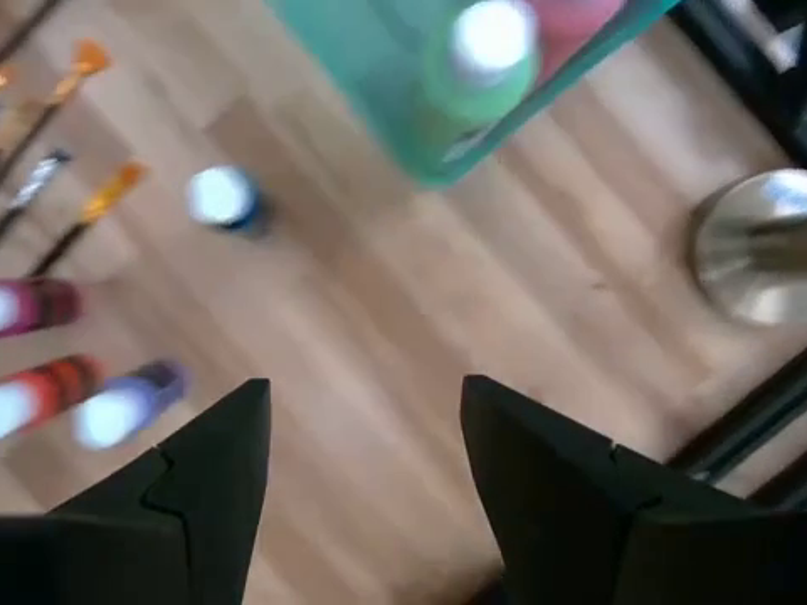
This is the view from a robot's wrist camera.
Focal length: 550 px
<question>Relative to the pink bottle at (560,36), is a leftward gripper move in the camera view a move away from or toward it?</question>
<answer>away from</answer>
<question>If a crop mistakenly cut the pink bottle at (560,36) out of the photo, which half was kept, right or left?</question>
<answer>left</answer>
